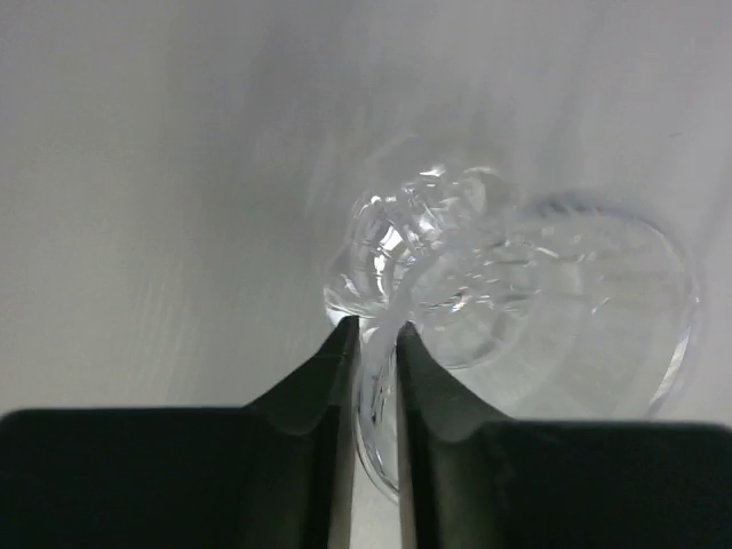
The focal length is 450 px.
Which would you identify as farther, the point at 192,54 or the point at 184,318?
the point at 184,318

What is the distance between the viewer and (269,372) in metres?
0.195

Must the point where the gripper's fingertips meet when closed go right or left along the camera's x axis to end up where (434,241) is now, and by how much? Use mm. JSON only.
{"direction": "right", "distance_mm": 24}

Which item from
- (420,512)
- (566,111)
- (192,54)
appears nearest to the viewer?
(420,512)

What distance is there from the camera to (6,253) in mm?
162

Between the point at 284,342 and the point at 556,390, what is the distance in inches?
5.33

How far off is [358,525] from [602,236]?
0.187 metres

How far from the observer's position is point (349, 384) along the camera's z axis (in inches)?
3.98

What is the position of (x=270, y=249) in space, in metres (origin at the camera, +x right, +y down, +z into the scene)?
(-0.040, -0.010, 0.178)

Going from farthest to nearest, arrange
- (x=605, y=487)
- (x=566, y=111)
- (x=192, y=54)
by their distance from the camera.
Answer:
1. (x=566, y=111)
2. (x=192, y=54)
3. (x=605, y=487)

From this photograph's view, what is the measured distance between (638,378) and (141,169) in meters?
0.250

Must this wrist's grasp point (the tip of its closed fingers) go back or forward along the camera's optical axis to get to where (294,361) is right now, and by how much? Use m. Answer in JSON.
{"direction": "forward", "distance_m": 0.046}

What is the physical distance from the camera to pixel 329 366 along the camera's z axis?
0.333 feet

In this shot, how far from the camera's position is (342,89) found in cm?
16.3

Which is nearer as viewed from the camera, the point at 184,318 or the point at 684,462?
the point at 684,462

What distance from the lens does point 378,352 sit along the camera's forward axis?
0.193 m

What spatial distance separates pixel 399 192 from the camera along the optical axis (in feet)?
0.573

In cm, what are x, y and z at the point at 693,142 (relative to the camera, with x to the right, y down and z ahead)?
(14.0, -5.8, 19.2)

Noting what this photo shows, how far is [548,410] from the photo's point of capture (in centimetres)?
22.4

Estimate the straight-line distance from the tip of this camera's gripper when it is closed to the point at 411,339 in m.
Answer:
0.028

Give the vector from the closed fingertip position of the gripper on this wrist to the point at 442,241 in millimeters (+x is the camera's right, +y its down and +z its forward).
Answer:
(28, -33, 34)

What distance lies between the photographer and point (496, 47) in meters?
0.166

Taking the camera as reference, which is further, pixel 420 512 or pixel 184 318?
pixel 184 318

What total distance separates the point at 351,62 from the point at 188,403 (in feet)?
0.506

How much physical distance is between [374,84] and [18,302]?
15.8 cm

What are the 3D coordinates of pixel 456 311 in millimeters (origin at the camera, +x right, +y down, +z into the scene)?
(37, 16, 195)

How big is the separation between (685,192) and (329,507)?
0.212 meters
